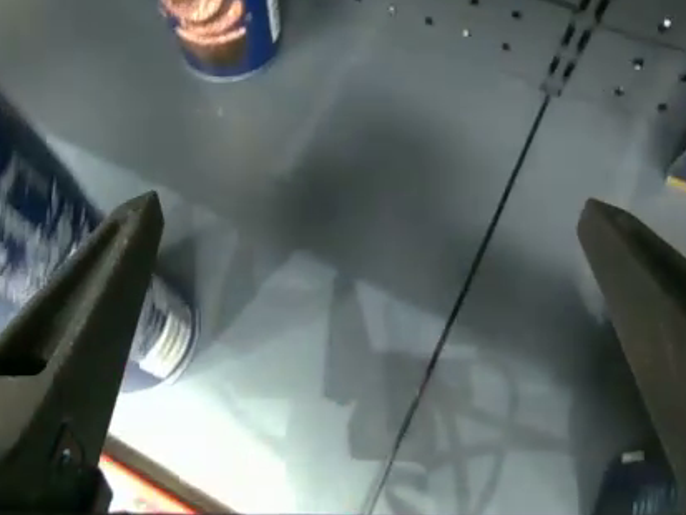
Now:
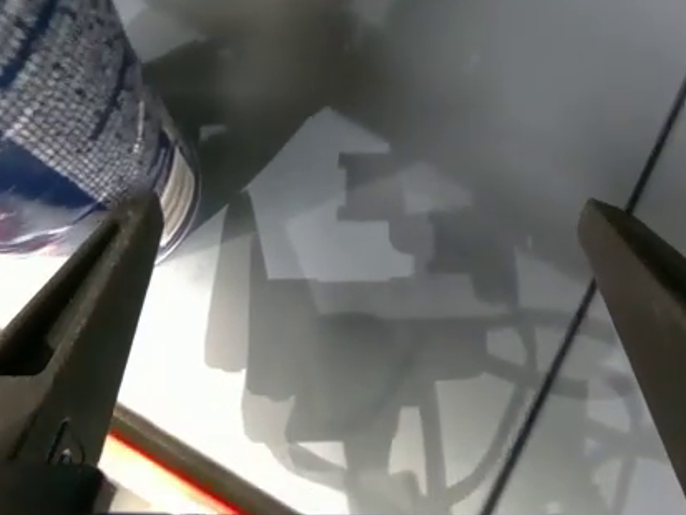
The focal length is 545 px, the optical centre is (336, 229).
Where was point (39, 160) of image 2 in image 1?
[13, 229]
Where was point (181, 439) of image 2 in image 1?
[125, 437]
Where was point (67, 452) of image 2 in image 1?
on the gripper
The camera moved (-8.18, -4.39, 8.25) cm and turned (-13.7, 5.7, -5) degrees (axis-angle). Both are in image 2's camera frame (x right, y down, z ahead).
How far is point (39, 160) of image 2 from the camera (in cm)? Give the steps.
In image 1: (13, 229)
Lens distortion: small
With the camera's turn undone = (13, 229) rotated by (13.7, -5.7, 5) degrees = (-72, 57)
Parallax in x = -72 - 39 = -111 px
Pixels from centre = -72 - 336 = -408 px
Depth = (focal length · move right - pixels from centre · move ahead) / parallax = (545 · (-8.18) - (-408) · 8.25) / (-111) = (-4458.1 - (-3366)) / (-111) = -1092.1 / (-111) = 9.8 cm
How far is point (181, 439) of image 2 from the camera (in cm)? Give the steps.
In image 1: (125, 437)
Lens distortion: small
With the camera's turn undone = (125, 437) rotated by (13.7, -5.7, 5) degrees = (62, 283)
Parallax in y = 283 - 439 = -156 px
Pixels from centre = 283 - 229 = 54 px
Depth = (focal length · move down - pixels from centre · move ahead) / parallax = (545 · (-4.39) - 54 · 8.25) / (-156) = (-2392.55 - 445.5) / (-156) = -2838.05 / (-156) = 18.2 cm
